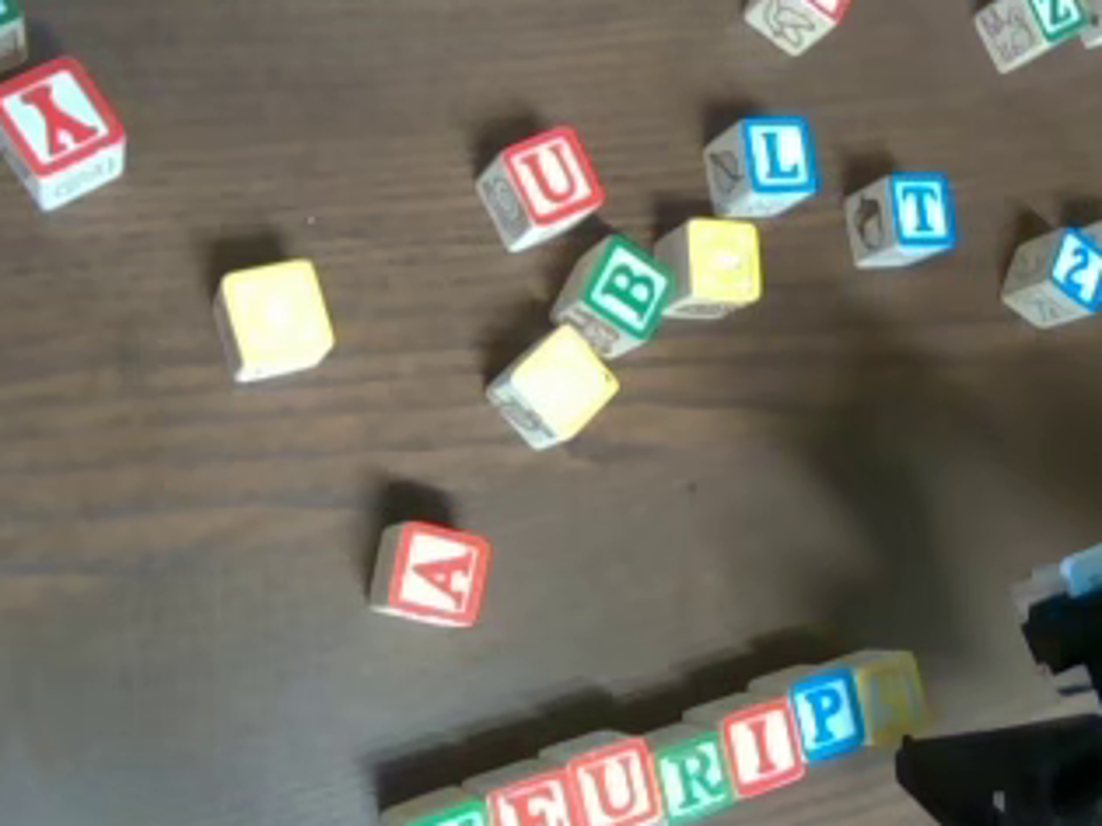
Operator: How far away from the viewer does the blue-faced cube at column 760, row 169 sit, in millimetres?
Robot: Approximately 436 millimetres.
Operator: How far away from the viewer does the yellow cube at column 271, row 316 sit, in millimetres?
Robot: Approximately 365 millimetres.
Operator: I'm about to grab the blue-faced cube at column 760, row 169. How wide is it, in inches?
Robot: Approximately 1.7 inches.
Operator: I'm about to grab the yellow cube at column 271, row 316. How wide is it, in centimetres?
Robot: Approximately 3.2 centimetres.
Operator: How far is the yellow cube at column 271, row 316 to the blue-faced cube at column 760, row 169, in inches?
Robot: Approximately 7.7 inches.
